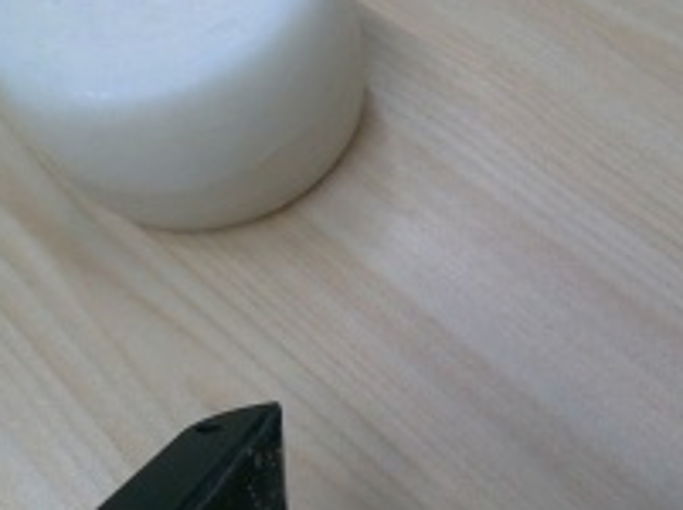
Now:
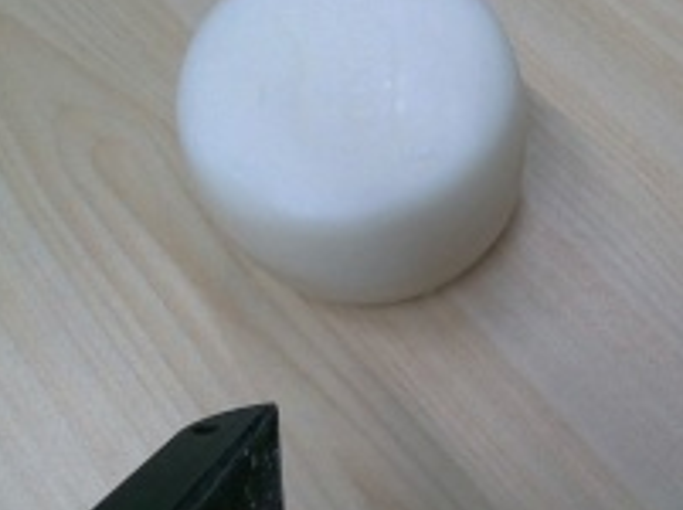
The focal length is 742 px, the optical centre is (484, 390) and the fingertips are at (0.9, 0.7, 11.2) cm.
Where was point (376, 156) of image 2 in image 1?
[176, 34]
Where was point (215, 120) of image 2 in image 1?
[9, 23]
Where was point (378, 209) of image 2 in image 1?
[180, 84]
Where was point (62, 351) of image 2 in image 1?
out of view
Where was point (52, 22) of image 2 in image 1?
out of view
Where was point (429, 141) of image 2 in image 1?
[231, 12]
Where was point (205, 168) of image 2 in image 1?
[2, 73]
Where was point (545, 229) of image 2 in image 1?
[399, 138]
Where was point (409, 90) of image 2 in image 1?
out of view
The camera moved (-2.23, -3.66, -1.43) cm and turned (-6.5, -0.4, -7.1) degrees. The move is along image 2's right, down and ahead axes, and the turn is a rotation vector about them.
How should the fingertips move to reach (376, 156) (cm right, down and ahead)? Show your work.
Same point in image 1: (176, 34)
Lens distortion: small
Without the rotation = (176, 34) rotated by (6.5, 0.4, 7.1) degrees = (216, -113)
Parallax in y = -113 - 156 = -269 px
Pixels from centre = -113 - 390 = -503 px
Depth = (focal length × move down - pixels from centre × move ahead) / parallax = (742 × (-3.66) - (-503) × (-1.43)) / (-269) = (-2715.72 - 719.29) / (-269) = -3435.01 / (-269) = 12.8 cm
Right of the camera = (x - centre x) × depth / focal length = (376 - 484) × 12.8 / 742 = -1.9 cm
Down from the camera = (y - centre y) × depth / focal length = (156 - 390) × 12.8 / 742 = -4.0 cm
From the fingertips = (right, down, depth) - fingertips = (-1.9, -4.0, 12.8) - (0.9, 0.7, 11.2) = (-2.8, -4.7, 1.6) cm
Between the fingers? no
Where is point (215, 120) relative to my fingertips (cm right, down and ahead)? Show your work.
Same point in image 1: (9, 23)
Lens distortion: small
Without the rotation = (9, 23) rotated by (6.5, 0.4, 7.1) degrees = (40, -148)
Parallax in y = -148 - 120 = -268 px
Pixels from centre = -148 - 390 = -538 px
Depth = (focal length × move down - pixels from centre × move ahead) / parallax = (742 × (-3.66) - (-538) × (-1.43)) / (-268) = (-2715.72 - 769.34) / (-268) = -3485.06 / (-268) = 13.0 cm
Right of the camera = (x - centre x) × depth / focal length = (215 - 484) × 13.0 / 742 = -4.7 cm
Down from the camera = (y - centre y) × depth / focal length = (120 - 390) × 13.0 / 742 = -4.7 cm
From the fingertips = (right, down, depth) - fingertips = (-4.7, -4.7, 13.0) - (0.9, 0.7, 11.2) = (-5.6, -5.4, 1.8) cm
Between the fingers? no
